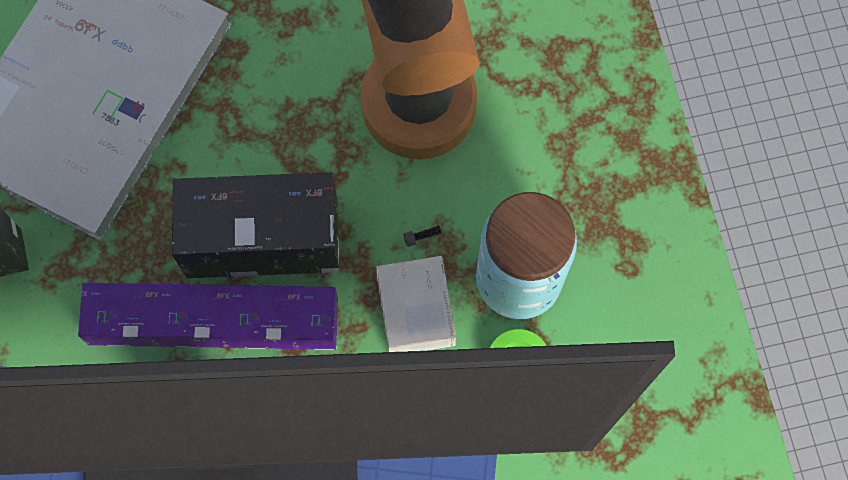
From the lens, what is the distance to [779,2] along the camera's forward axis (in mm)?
2293

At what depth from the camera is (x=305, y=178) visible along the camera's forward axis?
1129mm

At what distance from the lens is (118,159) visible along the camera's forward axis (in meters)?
1.188

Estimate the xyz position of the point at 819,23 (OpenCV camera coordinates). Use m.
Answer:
(0.643, -0.352, 2.283)

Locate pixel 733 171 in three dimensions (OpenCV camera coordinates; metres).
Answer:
(0.488, -0.108, 2.212)

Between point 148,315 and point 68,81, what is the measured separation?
22.6 centimetres

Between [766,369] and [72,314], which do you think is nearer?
[72,314]

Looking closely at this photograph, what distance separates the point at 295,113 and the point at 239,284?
0.524 feet

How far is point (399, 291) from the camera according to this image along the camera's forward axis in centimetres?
114.5

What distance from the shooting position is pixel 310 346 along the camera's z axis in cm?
115.5

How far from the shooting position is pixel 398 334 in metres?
1.135

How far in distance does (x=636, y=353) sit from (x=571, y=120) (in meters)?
0.549

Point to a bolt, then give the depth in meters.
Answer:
[420, 235], 1.185 meters

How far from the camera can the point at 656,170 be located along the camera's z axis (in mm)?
1211

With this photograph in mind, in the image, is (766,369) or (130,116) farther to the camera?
(766,369)

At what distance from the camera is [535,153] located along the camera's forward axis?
1215 millimetres

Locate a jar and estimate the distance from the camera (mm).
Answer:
(525,255), 1049 mm

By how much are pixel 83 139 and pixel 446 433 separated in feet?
1.509

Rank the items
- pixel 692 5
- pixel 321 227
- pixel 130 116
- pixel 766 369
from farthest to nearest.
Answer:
pixel 692 5 → pixel 766 369 → pixel 130 116 → pixel 321 227
